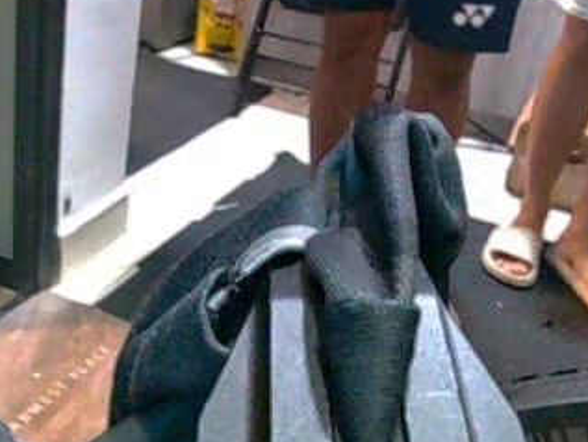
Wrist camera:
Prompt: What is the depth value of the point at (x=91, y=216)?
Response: 1.209 metres.

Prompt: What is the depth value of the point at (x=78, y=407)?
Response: 0.964 metres.

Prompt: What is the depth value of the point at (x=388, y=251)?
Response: 0.093 metres.

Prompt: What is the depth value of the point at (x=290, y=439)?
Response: 0.072 metres.

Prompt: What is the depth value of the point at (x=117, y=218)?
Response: 1.300 metres.

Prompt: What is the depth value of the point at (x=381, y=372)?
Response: 0.079 metres.

